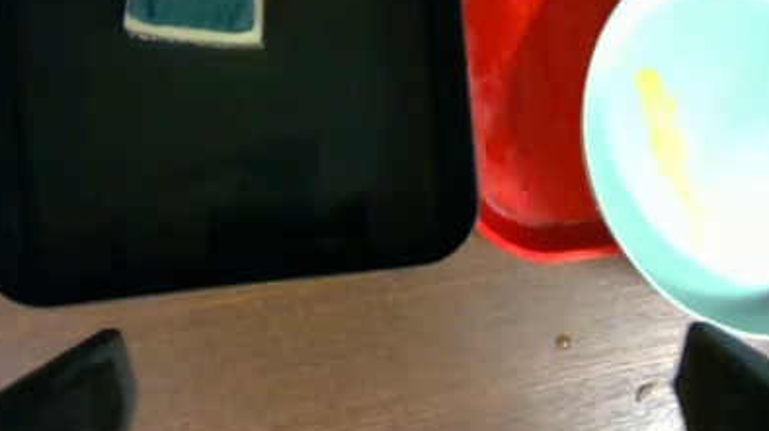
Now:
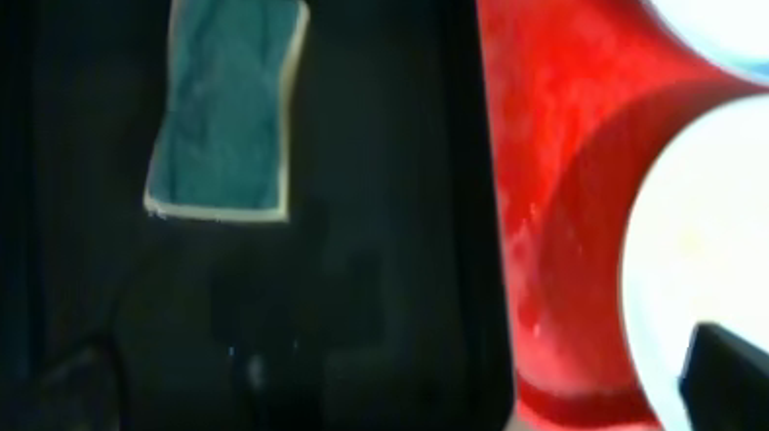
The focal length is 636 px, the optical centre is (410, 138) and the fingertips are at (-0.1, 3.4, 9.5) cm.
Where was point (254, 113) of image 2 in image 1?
out of view
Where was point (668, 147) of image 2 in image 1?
out of view
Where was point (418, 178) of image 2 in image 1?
[390, 14]
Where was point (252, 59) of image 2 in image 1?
out of view
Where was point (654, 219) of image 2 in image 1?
[618, 58]
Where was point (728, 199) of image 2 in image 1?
[690, 45]
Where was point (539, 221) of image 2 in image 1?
[507, 61]
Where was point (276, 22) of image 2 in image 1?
out of view
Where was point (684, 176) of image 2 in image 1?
[648, 19]
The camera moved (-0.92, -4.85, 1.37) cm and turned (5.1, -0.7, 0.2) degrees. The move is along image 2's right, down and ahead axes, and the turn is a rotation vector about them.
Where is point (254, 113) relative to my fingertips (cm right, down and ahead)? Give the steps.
Same point in image 1: out of view, so can't triangulate
Depth ≈ 24.8 cm
Right of the camera = (x - centre x) × depth / focal length = (254 - 410) × 24.8 / 636 = -6.1 cm
Down from the camera = (y - centre y) × depth / focal length = (113 - 138) × 24.8 / 636 = -1.0 cm
From the fingertips = (right, down, depth) - fingertips = (-6.1, -1.0, 24.8) - (-0.1, 3.4, 9.5) = (-6.0, -4.4, 15.3) cm
If I closed now, would that point be between the fingertips? no
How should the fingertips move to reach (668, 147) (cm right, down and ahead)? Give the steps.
Same point in image 1: out of view, so can't triangulate
Depth ≈ 28.9 cm
Right of the camera = (x - centre x) × depth / focal length = (668 - 410) × 28.9 / 636 = 11.7 cm
Down from the camera = (y - centre y) × depth / focal length = (147 - 138) × 28.9 / 636 = 0.4 cm
From the fingertips = (right, down, depth) - fingertips = (11.7, 0.4, 28.9) - (-0.1, 3.4, 9.5) = (11.8, -3.0, 19.4) cm
If I closed now, would that point be between the fingertips? no
